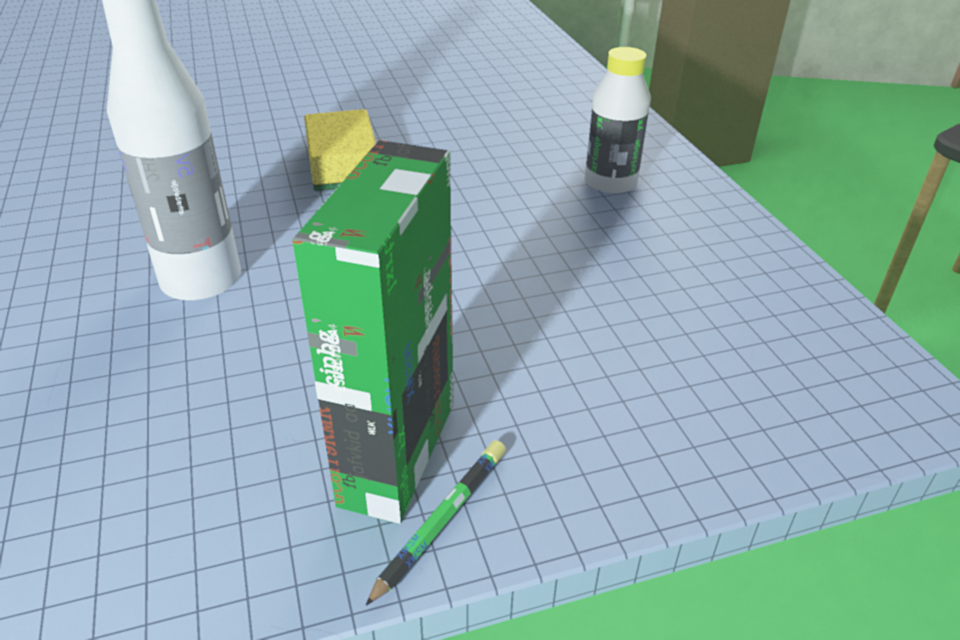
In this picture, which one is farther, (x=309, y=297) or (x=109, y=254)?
(x=109, y=254)

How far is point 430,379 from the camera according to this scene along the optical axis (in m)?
0.43

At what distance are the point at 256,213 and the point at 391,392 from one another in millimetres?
361

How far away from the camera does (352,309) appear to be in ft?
1.12

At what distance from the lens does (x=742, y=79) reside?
85.76 inches

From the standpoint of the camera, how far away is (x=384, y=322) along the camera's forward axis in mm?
342

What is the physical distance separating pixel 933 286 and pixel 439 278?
72.74 inches

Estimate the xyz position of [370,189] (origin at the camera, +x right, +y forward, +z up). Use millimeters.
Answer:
(-49, 358, 59)

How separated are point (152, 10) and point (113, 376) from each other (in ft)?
0.75

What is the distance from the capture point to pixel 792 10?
274.7 cm

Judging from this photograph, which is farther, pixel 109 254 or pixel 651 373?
pixel 109 254

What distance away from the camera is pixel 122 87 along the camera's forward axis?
1.603 feet

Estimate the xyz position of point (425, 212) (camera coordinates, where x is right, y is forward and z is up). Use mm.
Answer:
(-25, 369, 50)

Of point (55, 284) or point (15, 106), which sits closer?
point (55, 284)

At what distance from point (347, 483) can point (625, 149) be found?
0.40m

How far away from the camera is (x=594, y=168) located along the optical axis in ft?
2.31

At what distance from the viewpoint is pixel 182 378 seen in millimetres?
516
